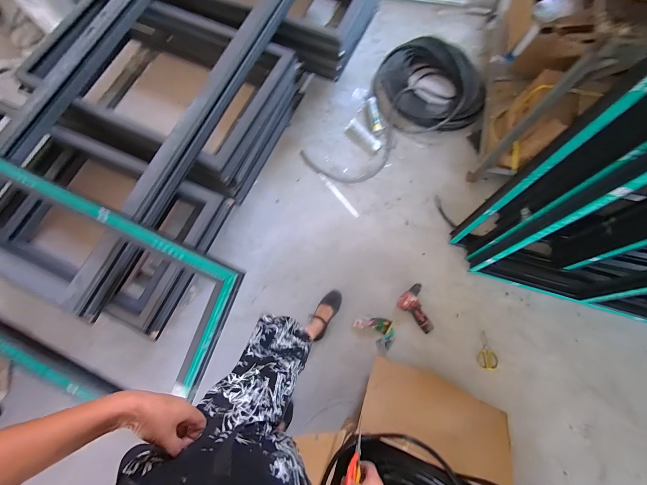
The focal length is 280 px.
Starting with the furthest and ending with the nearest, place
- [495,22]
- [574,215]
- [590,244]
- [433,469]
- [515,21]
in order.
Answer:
[495,22], [515,21], [590,244], [433,469], [574,215]

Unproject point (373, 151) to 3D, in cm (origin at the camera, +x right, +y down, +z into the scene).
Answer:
(28.7, -51.6, 157.8)

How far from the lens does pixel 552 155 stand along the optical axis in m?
0.791

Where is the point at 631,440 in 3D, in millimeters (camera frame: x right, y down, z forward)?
(1368, 883, 1232)

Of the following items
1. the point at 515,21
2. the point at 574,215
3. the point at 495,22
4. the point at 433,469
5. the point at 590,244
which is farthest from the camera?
the point at 495,22

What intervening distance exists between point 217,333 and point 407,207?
1112 millimetres

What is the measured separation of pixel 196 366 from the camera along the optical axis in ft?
2.668

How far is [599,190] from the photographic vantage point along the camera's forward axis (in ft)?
2.547

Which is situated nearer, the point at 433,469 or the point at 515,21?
the point at 433,469

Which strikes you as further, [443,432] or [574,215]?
[443,432]

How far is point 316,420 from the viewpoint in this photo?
125.1 centimetres

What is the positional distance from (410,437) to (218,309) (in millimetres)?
853

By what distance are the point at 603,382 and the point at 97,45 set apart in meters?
2.773

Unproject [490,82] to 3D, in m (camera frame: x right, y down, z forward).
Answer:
(0.934, -0.897, 1.549)

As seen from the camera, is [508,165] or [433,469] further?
[508,165]

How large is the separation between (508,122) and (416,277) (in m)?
0.911

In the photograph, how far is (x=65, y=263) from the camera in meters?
1.312

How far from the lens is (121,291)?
1148 mm

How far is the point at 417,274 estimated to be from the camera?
142.3 centimetres

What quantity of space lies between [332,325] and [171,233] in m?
0.855

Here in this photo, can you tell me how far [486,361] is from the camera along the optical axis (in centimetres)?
131.1

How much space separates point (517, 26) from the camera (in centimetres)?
153.8

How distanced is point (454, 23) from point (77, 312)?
2.459m
